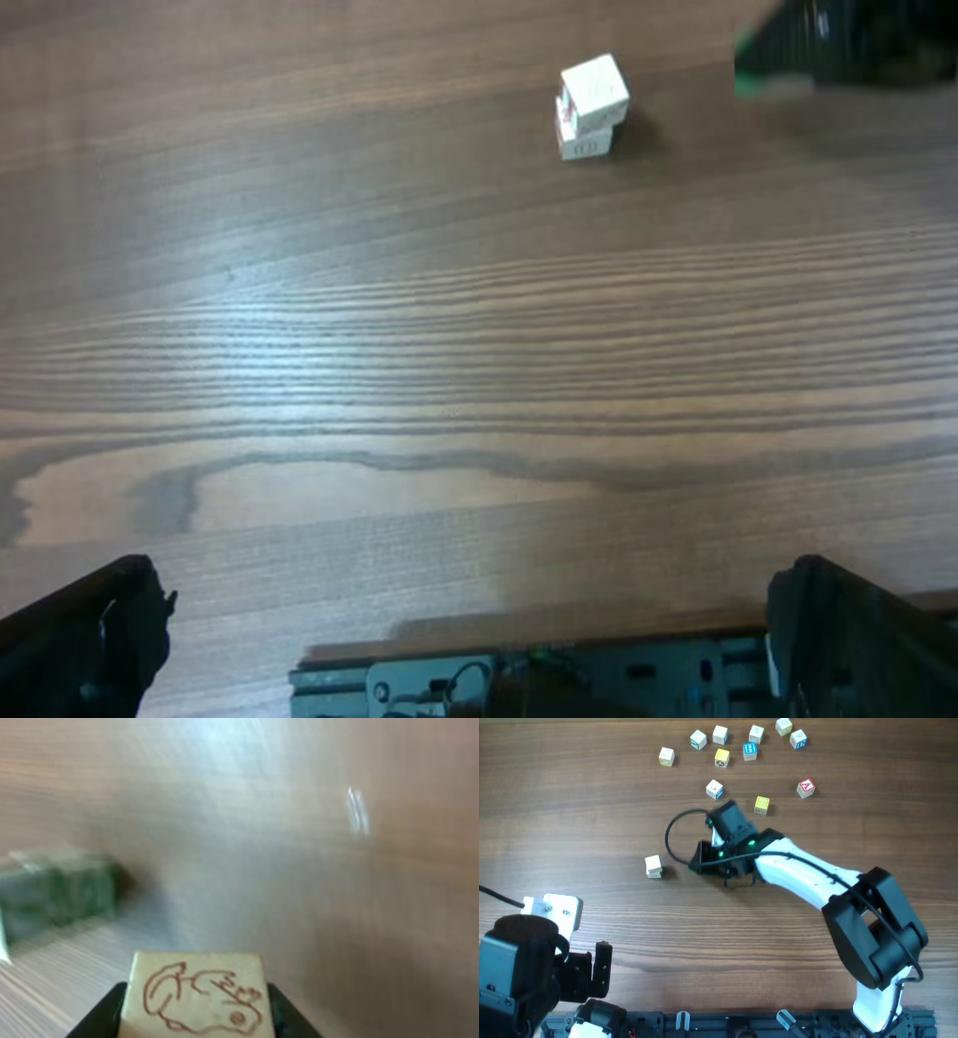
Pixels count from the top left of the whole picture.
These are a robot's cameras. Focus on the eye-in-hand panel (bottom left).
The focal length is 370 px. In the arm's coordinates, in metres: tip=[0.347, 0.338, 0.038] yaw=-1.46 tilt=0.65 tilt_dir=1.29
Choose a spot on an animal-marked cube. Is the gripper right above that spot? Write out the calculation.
Animal-marked cube: at (195, 1000)
Going straight down, the gripper lands at: (274, 940)
Gap right in the picture ~ 0.009 m, ignoring height (the point only appears left of the landing spot because of the viewpoint)
Gap up in the picture ~ 0.010 m, ignoring height (the point only appears below the landing spot because of the viewpoint)
Picture right, in the arm's axes = (cos(yaw), sin(yaw)) = (cos(-1.46), sin(-1.46)) = (0.111, -0.994)
Picture up, in the arm's axes = (-sin(yaw), cos(yaw)) = (0.994, 0.111)
Move = gap right * picture right + gap up * picture up = 0.009 * (0.111, -0.994) + 0.010 * (0.994, 0.111) = (0.011, -0.008) m
Goal = tip + move = (0.347, 0.338) + (0.011, -0.008) = (0.358, 0.330) m
Length of the move = sqrt(0.011**2 + (-0.008)**2) = 0.014 m
Lined up (within 0.02 m)? 0.014 < 0.02, so yes
